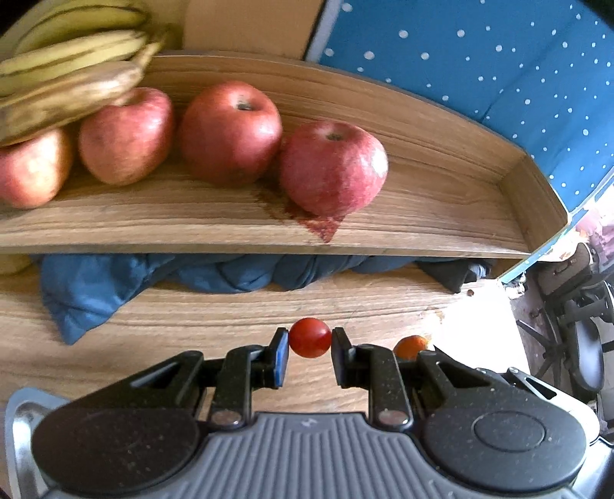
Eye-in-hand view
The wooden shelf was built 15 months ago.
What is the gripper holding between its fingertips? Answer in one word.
Tomato
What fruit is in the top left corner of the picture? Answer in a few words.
A bunch of bananas
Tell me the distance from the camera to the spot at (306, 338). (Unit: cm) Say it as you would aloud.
thirteen centimetres
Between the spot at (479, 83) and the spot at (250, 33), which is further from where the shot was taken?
the spot at (479, 83)
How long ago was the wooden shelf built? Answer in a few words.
15 months ago
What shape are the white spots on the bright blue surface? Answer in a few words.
Small round dots
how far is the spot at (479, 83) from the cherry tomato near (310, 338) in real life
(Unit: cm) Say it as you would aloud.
twenty-six centimetres
